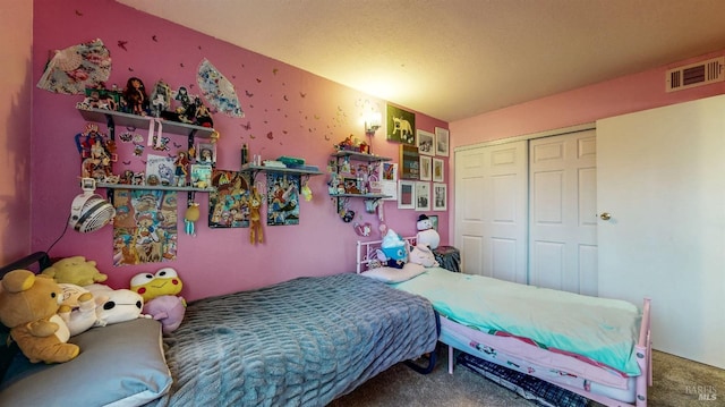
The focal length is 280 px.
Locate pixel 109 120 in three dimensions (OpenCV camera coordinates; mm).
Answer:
(-1373, -449, 1516)

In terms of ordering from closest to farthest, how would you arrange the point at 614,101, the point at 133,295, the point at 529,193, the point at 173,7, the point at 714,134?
1. the point at 133,295
2. the point at 173,7
3. the point at 714,134
4. the point at 614,101
5. the point at 529,193

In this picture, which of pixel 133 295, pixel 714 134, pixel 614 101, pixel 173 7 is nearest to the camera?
pixel 133 295

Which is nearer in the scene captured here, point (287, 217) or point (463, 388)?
point (463, 388)

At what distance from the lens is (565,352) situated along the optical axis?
1465 mm

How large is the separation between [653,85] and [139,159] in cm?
386

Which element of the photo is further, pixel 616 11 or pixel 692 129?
pixel 692 129

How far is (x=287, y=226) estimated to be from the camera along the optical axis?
223 centimetres

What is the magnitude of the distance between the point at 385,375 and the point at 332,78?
240 centimetres

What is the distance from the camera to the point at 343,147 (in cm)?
249

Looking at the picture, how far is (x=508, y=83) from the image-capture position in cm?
256

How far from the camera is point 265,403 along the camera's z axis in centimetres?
111

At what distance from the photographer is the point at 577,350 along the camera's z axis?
1423mm

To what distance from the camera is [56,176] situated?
4.67 feet

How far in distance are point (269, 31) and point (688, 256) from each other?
11.3 ft

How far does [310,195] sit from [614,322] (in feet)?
6.84

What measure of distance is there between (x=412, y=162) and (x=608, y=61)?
1.81 m

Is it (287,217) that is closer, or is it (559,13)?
(559,13)

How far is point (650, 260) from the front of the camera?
2248 mm

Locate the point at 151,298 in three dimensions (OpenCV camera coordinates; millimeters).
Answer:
(-1154, 520, 1526)

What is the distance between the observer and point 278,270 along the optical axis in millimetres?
2174

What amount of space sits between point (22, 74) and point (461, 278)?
9.64 ft

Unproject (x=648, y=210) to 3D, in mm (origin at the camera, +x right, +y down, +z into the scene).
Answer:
(2316, 55, 2262)
